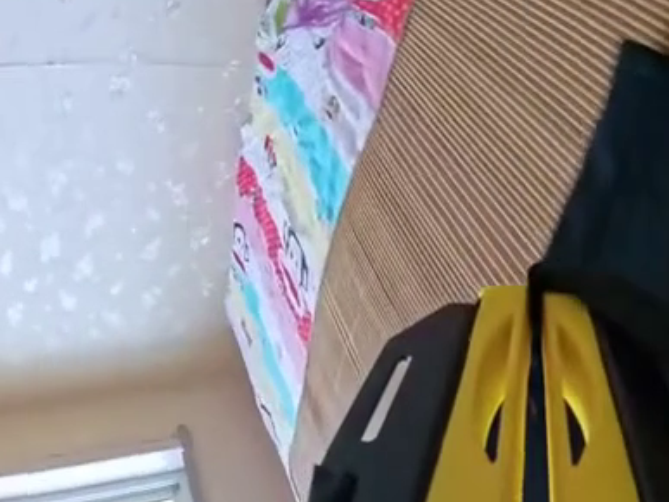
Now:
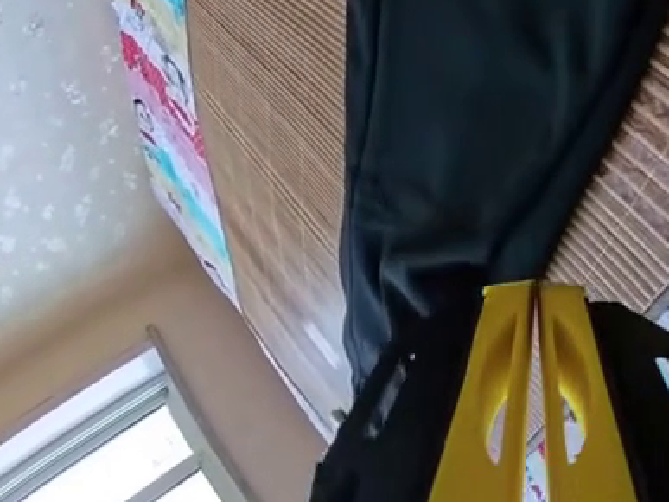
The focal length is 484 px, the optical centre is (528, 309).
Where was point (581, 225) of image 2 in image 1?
out of view
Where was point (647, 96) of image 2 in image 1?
out of view
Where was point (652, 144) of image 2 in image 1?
out of view
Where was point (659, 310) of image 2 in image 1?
out of view
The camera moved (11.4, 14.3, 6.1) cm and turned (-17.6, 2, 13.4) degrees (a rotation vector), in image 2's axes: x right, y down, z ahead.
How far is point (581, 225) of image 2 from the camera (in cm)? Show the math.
In image 1: out of view, so can't triangulate
Depth: about 20.2 cm
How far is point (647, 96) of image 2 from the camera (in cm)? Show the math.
In image 1: out of view, so can't triangulate
Depth: about 15.2 cm
